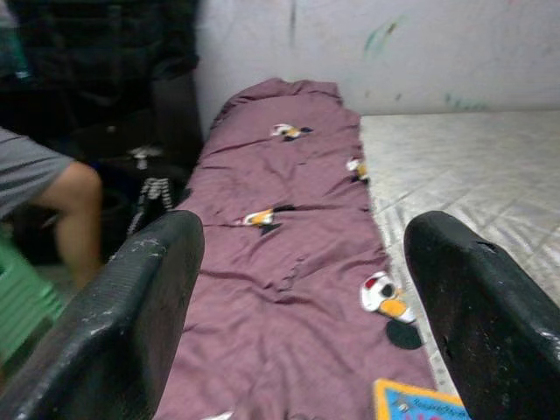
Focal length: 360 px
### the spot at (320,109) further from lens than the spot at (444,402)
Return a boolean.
True

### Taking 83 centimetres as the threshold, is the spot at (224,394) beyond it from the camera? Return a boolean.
False

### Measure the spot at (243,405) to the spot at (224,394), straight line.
5.5 centimetres.

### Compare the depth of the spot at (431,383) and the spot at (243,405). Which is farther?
The spot at (431,383).

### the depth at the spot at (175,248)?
7.7 centimetres.

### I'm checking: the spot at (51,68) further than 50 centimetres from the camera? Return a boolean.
True

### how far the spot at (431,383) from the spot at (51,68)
113.5 centimetres.

